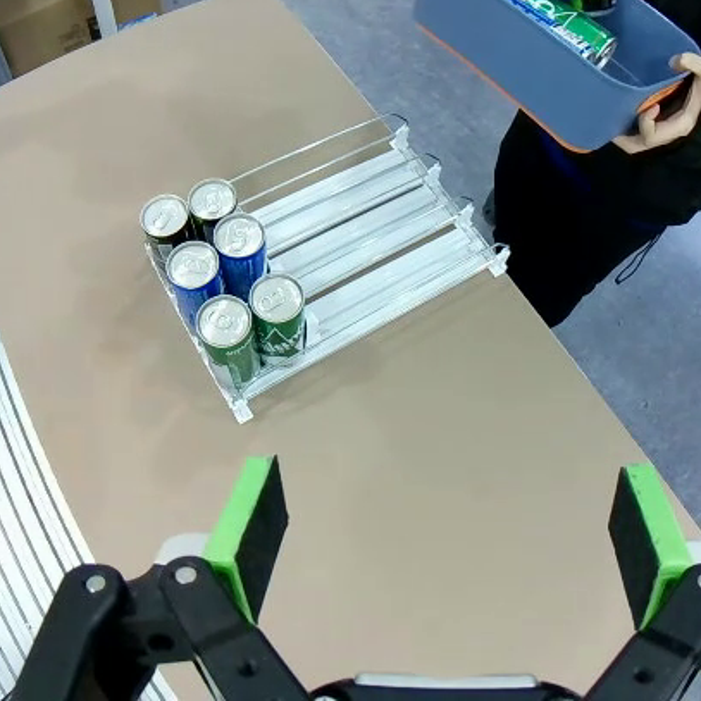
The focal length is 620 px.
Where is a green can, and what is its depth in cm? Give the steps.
Location: (276, 297)
Opposite edges: (255, 319), (303, 319)
Apparent size = 303 − 255 = 48 px
Actual size ≈ 4.6 cm
Depth = focal length × actual size / apparent size = 620 × 4.6 / 48 = 59.4 cm
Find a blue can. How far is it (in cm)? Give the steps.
Location: (238, 235)
Opposite edges: (220, 258), (263, 255)
Apparent size = √((263 − 220)² + (258 − 255)²) = 43 px
Actual size ≈ 4.2 cm
Depth = focal length × actual size / apparent size = 620 × 4.2 / 43 = 60.6 cm
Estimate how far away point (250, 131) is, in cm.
81.3
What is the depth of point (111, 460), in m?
0.595
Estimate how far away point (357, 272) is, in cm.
74.6
